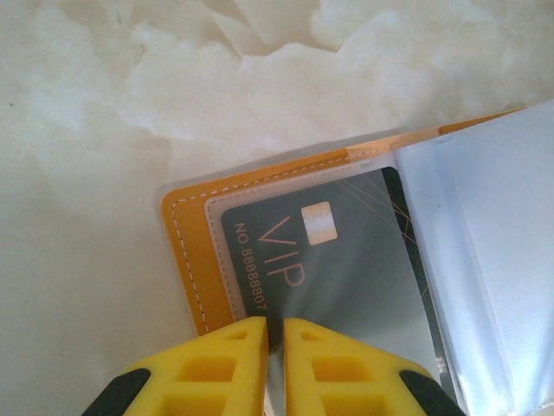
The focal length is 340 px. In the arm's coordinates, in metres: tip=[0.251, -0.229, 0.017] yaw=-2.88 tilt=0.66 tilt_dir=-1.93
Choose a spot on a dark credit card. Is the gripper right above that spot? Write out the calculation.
Dark credit card: at (346, 251)
Where the gripper would land: (274, 335)
Offset right in the picture ≈ 0.021 m
Offset up in the picture ≈ 0.022 m
Picture right, in the arm's axes = (cos(yaw), sin(yaw)) = (cos(-2.88), sin(-2.88)) = (-0.966, -0.259)
Picture up, in the arm's axes = (-sin(yaw), cos(yaw)) = (0.259, -0.966)
Move = offset right × picture right + offset up × picture up = 0.021 × (-0.966, -0.259) + 0.022 × (0.259, -0.966) = (-0.015, -0.027) m
New position = tip + move = (0.251, -0.229) + (-0.015, -0.027) = (0.236, -0.256) m
Length of the move = √((-0.015)² + (-0.027)²) = 0.031 m
Lined up (within 0.02 m)? 0.031 ≥ 0.02, so no
